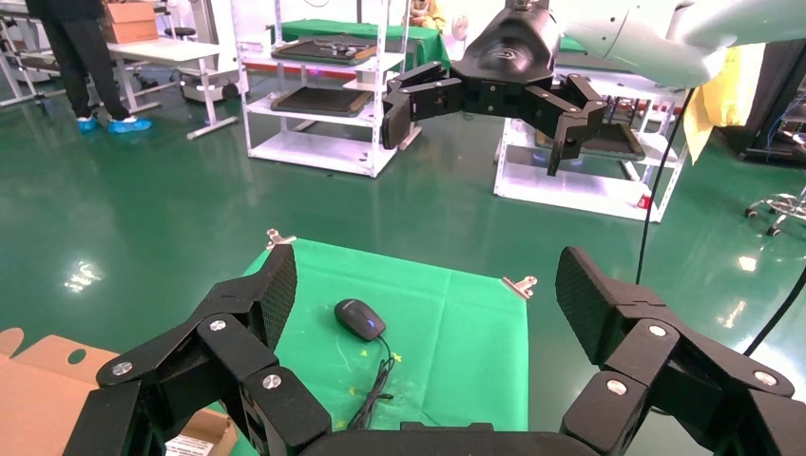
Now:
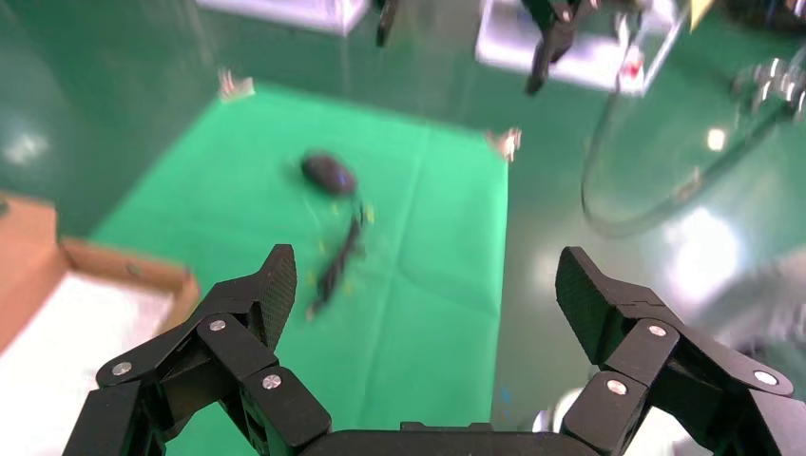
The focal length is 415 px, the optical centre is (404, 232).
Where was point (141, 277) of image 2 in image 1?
[186, 421]
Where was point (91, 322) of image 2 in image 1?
out of view
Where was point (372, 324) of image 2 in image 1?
out of view
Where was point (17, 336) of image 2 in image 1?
out of view
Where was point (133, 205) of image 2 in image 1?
hidden
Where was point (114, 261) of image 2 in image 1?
hidden
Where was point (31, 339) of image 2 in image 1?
out of view
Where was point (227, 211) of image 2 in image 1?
hidden
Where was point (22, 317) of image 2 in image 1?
out of view
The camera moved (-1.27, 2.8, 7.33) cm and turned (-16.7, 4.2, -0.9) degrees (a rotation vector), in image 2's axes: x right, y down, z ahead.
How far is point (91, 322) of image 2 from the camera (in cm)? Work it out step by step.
Match in image 1: out of view, so can't triangulate
Depth by eye ~ 49.3 cm
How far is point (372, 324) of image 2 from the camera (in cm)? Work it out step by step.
Match in image 1: out of view, so can't triangulate
Depth by eye ~ 53.5 cm
